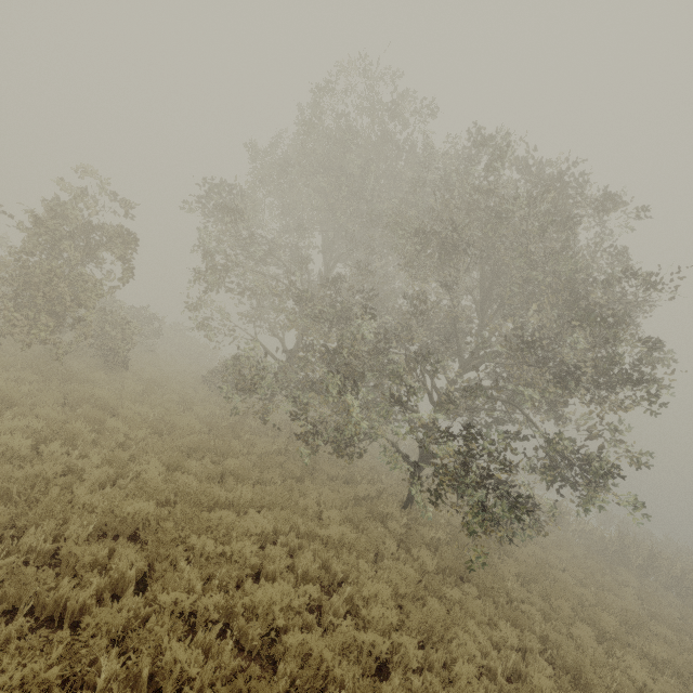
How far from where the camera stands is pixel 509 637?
6.81 meters

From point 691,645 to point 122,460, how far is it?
17.4 m

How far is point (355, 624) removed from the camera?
20.0ft

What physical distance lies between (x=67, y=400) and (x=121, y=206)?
22.1ft

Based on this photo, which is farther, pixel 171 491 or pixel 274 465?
pixel 274 465

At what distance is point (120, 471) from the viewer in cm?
725

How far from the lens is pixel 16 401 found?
8.66 meters

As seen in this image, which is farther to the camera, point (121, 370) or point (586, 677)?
point (121, 370)

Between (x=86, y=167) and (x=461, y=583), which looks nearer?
(x=461, y=583)

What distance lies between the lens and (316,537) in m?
7.96

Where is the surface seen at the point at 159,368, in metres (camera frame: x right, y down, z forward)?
(-9.66, 1.15, 17.92)

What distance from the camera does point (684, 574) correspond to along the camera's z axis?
16.2 m

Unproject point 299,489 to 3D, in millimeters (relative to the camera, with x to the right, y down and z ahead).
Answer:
(-1417, 4315, 10422)

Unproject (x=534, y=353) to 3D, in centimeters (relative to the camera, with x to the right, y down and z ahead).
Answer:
(476, 18, 877)

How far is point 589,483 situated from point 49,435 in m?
13.1

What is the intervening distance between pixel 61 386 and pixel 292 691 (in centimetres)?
1022

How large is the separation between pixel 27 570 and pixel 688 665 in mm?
13754

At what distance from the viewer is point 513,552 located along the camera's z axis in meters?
12.7

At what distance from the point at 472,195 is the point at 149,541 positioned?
1076 cm

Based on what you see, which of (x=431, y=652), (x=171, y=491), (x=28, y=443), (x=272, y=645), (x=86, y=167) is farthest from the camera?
(x=86, y=167)

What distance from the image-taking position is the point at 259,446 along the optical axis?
11492mm

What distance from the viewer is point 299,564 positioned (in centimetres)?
650

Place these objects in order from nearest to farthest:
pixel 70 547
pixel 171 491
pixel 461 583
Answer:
pixel 70 547 → pixel 171 491 → pixel 461 583
